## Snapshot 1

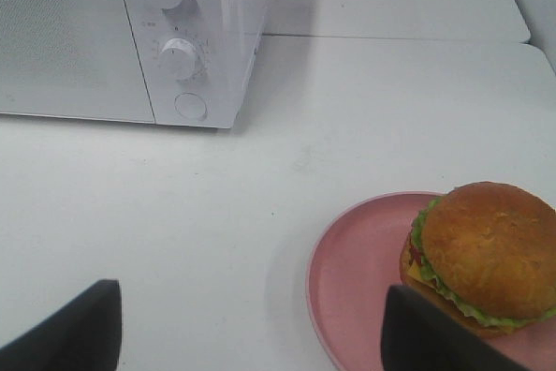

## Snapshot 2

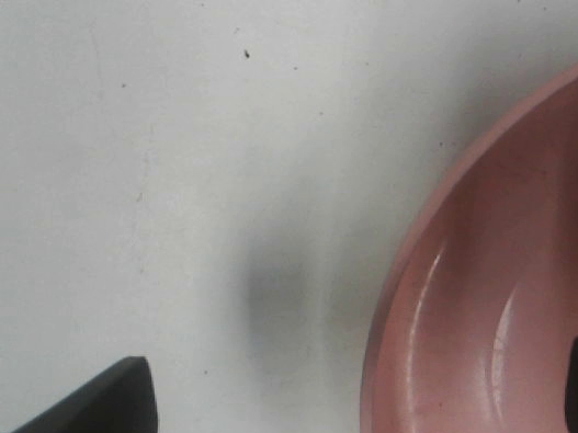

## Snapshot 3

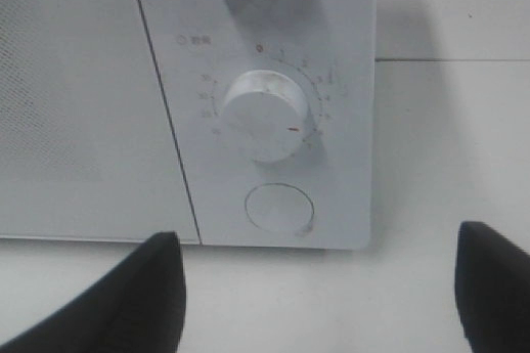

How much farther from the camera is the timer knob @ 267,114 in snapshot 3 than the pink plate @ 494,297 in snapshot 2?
0.036 meters
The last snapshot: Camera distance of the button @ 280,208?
roughly 0.261 meters
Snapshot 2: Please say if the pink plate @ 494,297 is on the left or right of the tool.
right
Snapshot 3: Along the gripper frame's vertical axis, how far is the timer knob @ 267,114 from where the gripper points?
0.003 meters up
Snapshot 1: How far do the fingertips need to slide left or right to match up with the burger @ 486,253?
0.151 meters to the right
